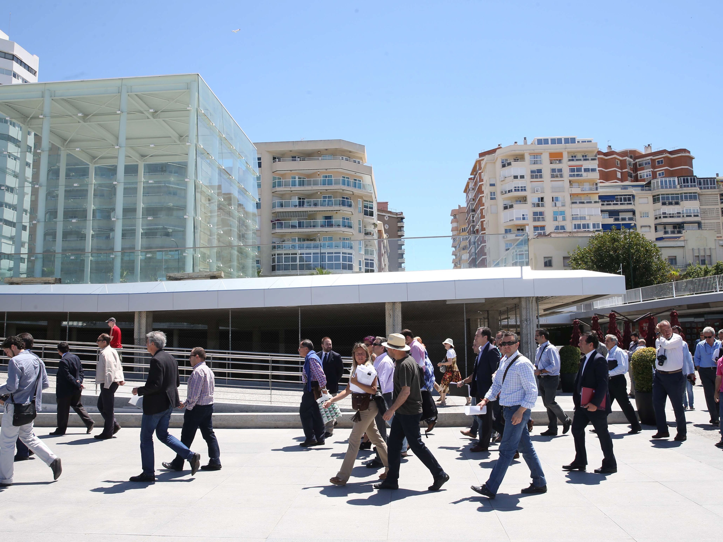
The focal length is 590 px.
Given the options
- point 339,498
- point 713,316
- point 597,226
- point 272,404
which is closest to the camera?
point 339,498

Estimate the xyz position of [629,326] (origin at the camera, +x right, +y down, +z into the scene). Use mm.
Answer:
(7271, 1506, 15985)

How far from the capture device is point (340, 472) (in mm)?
6409

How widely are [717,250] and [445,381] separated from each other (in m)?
70.9

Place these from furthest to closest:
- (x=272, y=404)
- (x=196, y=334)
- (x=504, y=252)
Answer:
(x=196, y=334)
(x=504, y=252)
(x=272, y=404)

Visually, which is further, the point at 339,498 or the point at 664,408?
the point at 664,408

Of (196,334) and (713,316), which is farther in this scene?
(713,316)

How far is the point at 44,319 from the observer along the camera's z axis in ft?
64.1

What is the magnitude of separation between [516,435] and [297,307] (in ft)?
39.2

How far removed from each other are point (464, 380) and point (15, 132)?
2141cm

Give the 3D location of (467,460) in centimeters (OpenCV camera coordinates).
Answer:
(139, 249, 776)

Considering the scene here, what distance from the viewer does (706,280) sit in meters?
36.2

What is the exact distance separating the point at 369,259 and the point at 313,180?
175 feet

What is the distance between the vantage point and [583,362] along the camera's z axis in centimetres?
687

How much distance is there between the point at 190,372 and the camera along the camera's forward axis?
676 inches

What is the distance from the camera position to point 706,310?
37918 millimetres

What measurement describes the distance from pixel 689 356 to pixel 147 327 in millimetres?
14113

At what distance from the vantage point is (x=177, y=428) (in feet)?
35.4

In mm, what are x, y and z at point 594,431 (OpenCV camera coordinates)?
(2911, 1998, 7367)

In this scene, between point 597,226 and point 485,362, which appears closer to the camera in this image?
point 485,362

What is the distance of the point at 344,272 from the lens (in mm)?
17850

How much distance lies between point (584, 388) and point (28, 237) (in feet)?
71.7

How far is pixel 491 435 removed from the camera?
8582mm
